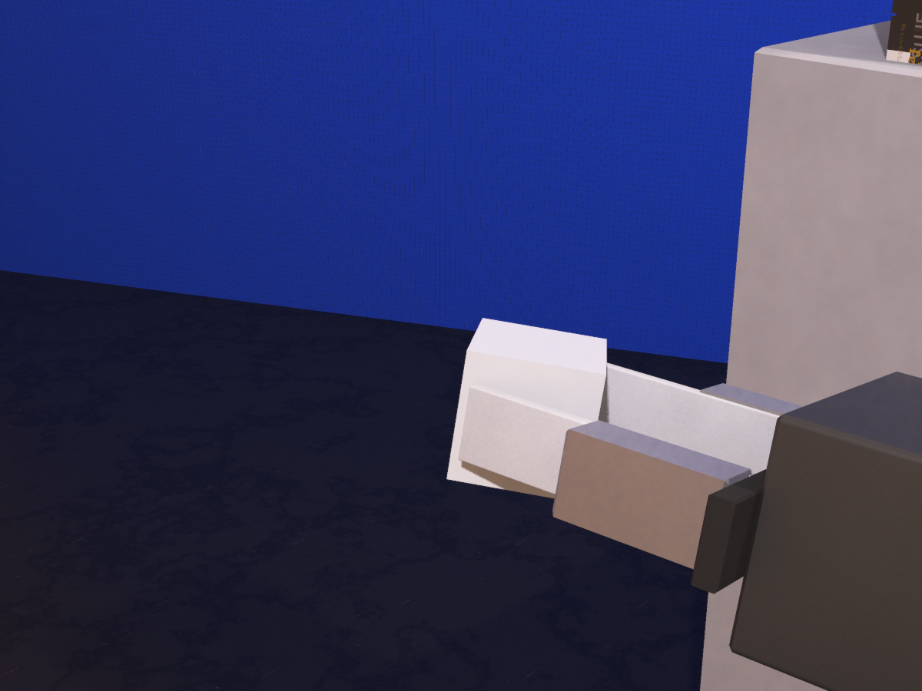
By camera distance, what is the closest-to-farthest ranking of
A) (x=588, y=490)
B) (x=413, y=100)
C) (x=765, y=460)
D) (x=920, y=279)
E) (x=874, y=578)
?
1. (x=874, y=578)
2. (x=588, y=490)
3. (x=765, y=460)
4. (x=920, y=279)
5. (x=413, y=100)

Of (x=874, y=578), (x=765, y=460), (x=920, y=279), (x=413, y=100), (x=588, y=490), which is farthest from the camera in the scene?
(x=413, y=100)

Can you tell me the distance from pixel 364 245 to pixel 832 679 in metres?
2.93

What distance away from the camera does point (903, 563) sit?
0.27 meters

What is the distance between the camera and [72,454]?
2.56 m

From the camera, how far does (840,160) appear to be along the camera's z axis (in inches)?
38.56

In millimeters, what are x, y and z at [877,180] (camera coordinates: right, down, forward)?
(294, -117, 963)

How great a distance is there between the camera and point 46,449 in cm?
258.1

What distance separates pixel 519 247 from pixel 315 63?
2.024 ft

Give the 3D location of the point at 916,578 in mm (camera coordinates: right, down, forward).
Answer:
(89, 45, 265)

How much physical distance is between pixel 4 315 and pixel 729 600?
2.47 meters

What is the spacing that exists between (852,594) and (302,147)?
294.7 cm

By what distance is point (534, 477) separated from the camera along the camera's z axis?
32.3cm

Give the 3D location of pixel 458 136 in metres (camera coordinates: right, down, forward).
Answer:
(-0.006, -0.463, 3.007)

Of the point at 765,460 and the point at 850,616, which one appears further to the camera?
the point at 765,460

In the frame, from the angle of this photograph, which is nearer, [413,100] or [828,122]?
[828,122]

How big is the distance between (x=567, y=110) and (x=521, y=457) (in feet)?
8.68

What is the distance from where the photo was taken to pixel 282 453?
2.57m

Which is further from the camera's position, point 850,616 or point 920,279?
point 920,279

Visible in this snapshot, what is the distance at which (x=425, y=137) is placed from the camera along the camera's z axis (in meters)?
3.03

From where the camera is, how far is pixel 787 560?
27.9 centimetres

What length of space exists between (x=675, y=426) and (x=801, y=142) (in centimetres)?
68.4

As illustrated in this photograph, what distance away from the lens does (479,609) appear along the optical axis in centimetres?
208.2
